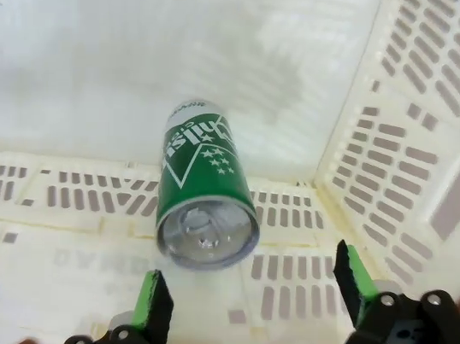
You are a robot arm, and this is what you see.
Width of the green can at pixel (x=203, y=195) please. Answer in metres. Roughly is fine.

0.05 m

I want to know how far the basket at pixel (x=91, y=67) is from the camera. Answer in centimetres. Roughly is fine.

21 cm

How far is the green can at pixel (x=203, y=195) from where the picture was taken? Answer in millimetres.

145 mm

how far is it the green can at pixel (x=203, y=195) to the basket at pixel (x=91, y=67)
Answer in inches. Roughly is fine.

6 in

